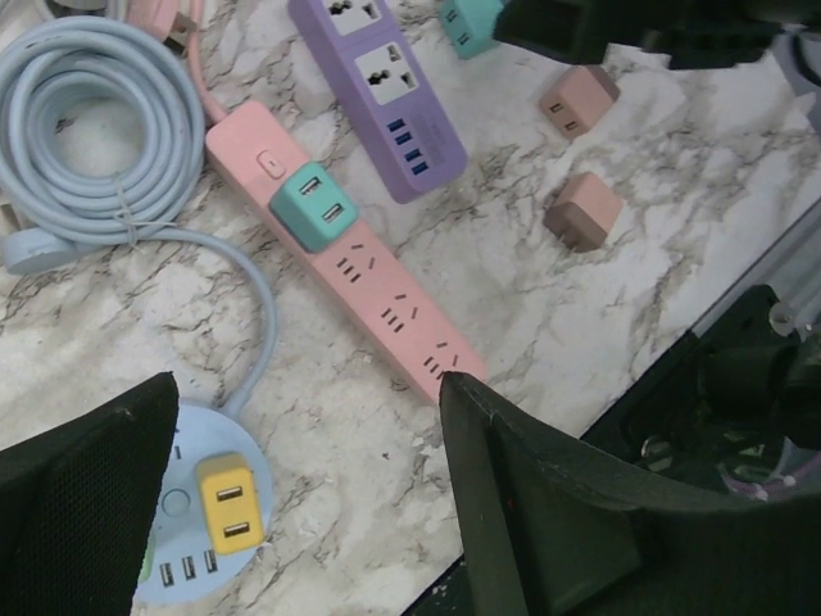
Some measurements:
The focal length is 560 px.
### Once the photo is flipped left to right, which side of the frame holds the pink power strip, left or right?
Right

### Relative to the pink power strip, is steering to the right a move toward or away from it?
Away from

